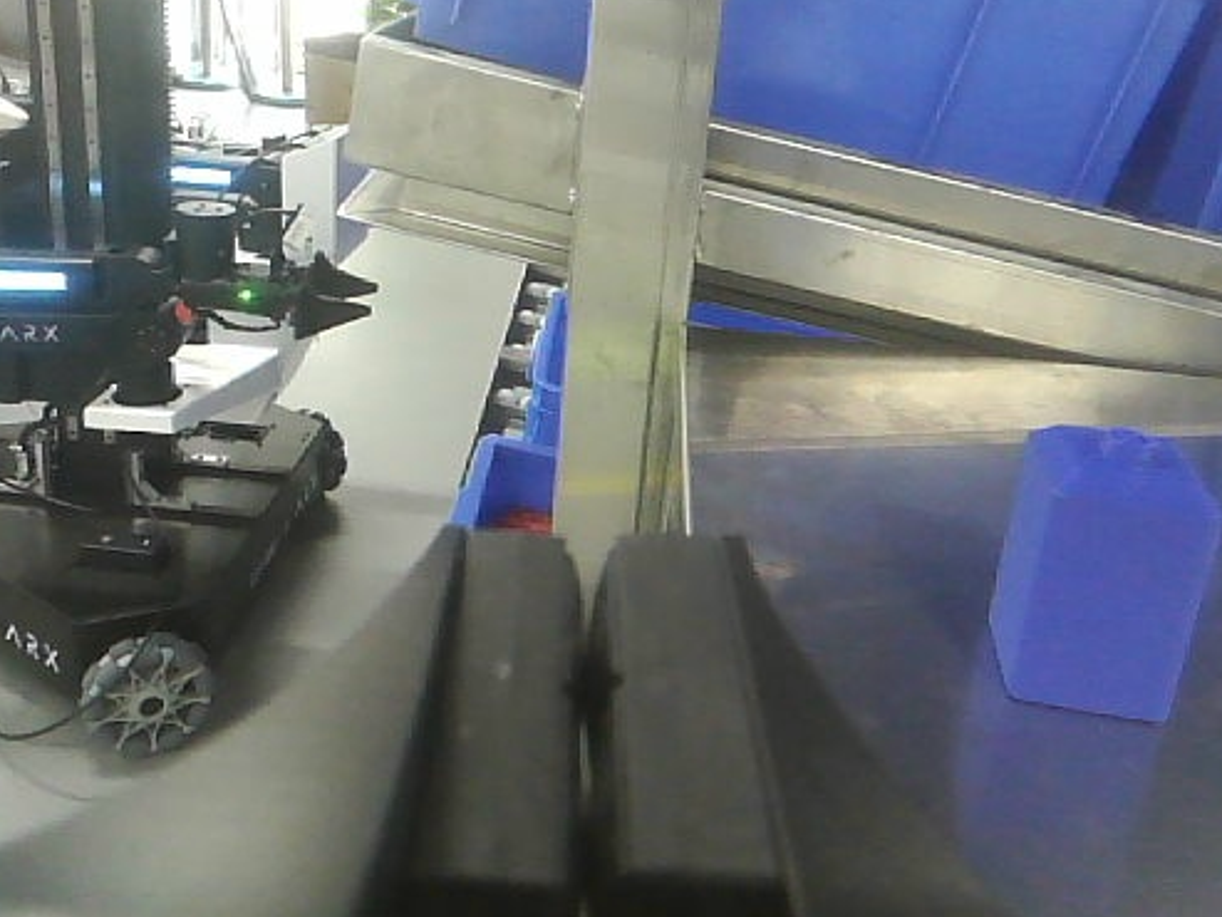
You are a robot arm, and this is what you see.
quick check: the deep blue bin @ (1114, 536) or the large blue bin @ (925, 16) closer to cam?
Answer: deep blue bin
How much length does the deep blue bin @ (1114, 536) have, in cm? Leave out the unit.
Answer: 8.1
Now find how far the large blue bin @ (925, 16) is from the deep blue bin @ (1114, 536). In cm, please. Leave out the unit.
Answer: 43.9
